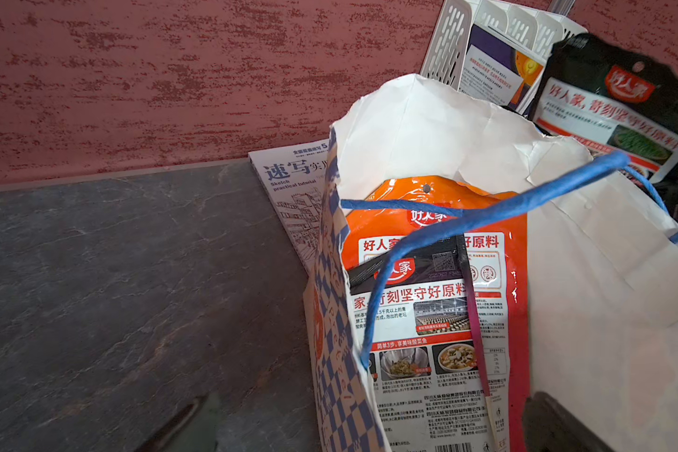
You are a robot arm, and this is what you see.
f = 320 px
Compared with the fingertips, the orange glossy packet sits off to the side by 13 cm to the right.
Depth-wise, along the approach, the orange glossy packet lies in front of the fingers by 22 cm.
